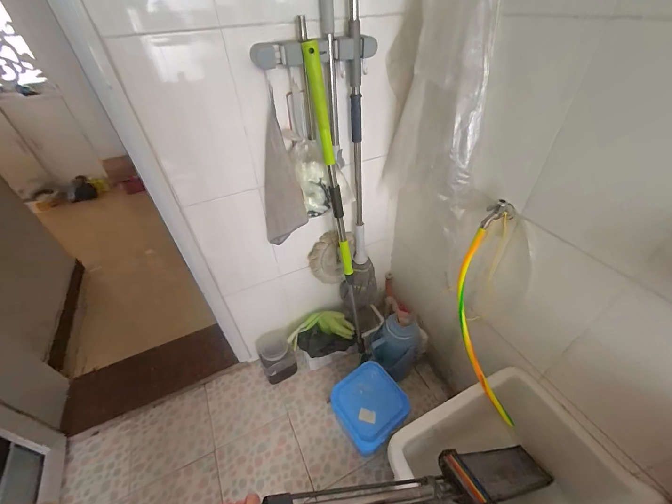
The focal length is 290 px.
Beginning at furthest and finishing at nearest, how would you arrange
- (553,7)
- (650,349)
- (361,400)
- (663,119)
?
1. (361,400)
2. (553,7)
3. (650,349)
4. (663,119)

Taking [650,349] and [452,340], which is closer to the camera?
[650,349]

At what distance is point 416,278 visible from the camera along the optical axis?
138.0 centimetres

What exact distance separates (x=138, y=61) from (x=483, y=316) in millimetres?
1281

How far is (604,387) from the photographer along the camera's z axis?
705 millimetres

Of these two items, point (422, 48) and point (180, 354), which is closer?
point (422, 48)

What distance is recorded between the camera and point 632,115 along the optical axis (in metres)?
0.55

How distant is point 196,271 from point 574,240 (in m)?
1.12

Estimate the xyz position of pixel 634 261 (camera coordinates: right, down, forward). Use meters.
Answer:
(0.599, 0.018, 0.585)

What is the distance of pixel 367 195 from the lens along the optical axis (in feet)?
3.54

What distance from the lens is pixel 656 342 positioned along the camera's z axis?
0.58 m

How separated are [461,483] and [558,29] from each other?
3.647ft

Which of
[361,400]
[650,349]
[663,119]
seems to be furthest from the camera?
[361,400]

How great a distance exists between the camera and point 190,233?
3.109ft

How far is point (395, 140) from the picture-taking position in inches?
40.13

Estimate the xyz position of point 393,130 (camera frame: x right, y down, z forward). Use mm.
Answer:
(203, -428, 1026)

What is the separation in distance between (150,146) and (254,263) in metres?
0.51

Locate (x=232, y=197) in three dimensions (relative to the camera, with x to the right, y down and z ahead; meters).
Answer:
(-0.317, -0.167, 0.895)

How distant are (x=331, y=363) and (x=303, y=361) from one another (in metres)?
0.14

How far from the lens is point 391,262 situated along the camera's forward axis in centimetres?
143.9

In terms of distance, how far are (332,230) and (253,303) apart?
449mm

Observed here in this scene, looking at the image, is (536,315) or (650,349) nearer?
(650,349)

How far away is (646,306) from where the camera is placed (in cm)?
57.5
